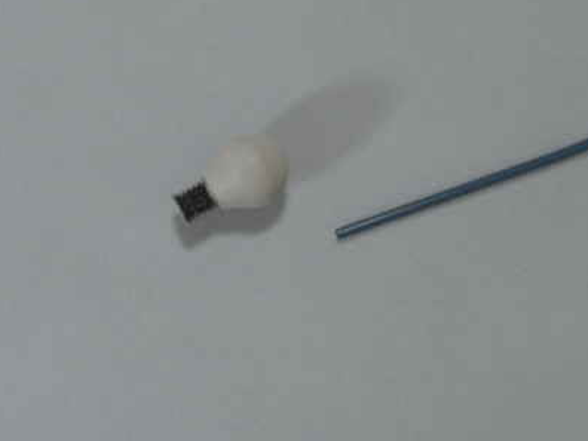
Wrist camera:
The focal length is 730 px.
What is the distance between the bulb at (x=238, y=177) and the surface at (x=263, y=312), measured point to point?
I get 5.7 centimeters.
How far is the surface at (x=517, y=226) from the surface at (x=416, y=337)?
Approximately 5.8 centimeters.
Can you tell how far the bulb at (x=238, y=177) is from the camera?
Roughly 25.7 centimeters.
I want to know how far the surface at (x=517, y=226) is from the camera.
Estimated at 28.9 centimeters.
